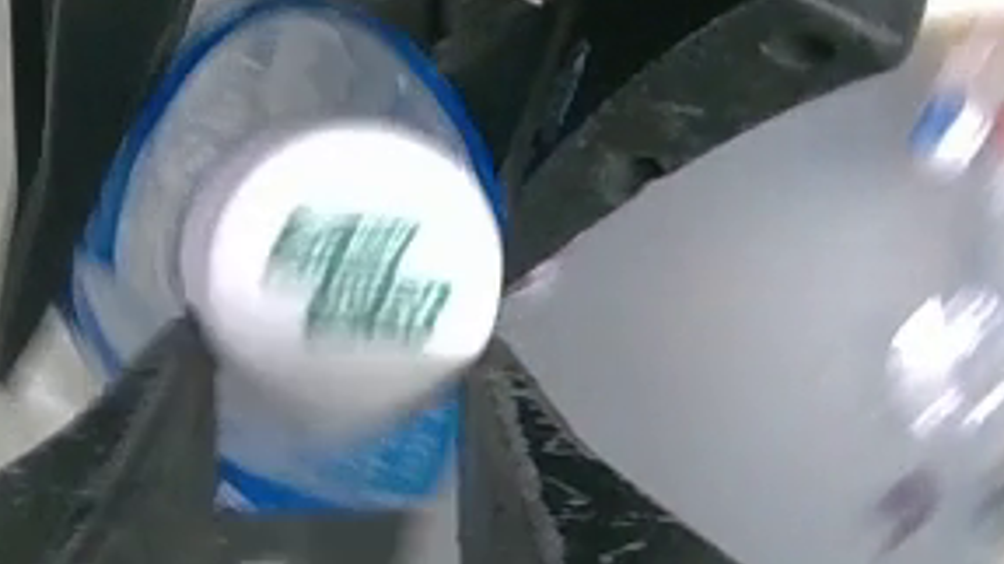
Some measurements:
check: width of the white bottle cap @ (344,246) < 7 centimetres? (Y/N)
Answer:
Y
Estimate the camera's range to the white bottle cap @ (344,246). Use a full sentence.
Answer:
The distance from the camera to the white bottle cap @ (344,246) is 13.1 centimetres.
